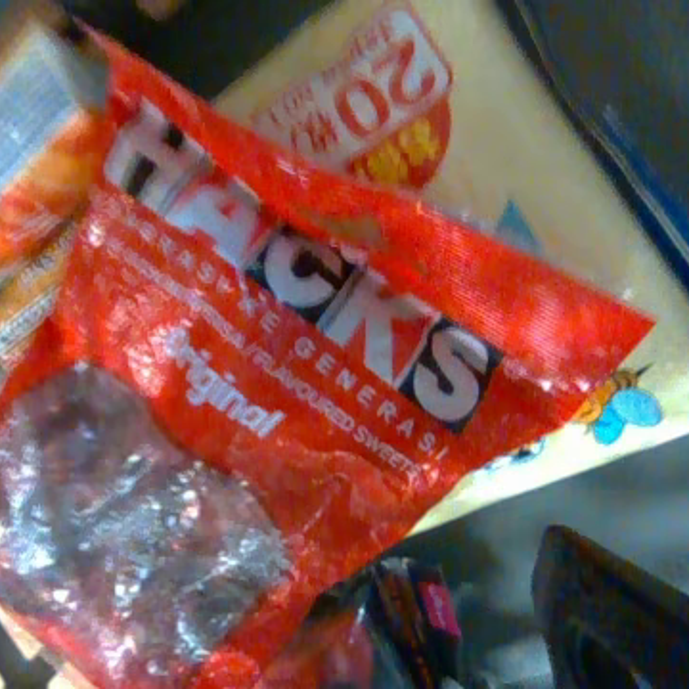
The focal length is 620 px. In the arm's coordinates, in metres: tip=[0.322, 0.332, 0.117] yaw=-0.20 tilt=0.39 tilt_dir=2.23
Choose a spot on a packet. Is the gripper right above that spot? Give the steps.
Packet: pixel (316, 347)
Going straight down, the gripper lands at: (302, 484)
Gap right in the image ≈ 0.001 m
Gap up in the image ≈ 0.028 m
Image right, in the arm's axes = (cos(yaw), sin(yaw)) = (cos(-0.20), sin(-0.20)) = (0.980, -0.199)
Image up, in the arm's axes = (-sin(yaw), cos(yaw)) = (0.199, 0.980)
Move = gap right × image right + gap up × image up = 0.001 × (0.980, -0.199) + 0.028 × (0.199, 0.980) = (0.007, 0.027) m
New position = tip + move = (0.322, 0.332) + (0.007, 0.027) = (0.329, 0.359) m
Length of the move = √(0.007² + 0.027²) = 0.028 m
Lined up (within 0.02 m)? 0.028 ≥ 0.02, so no
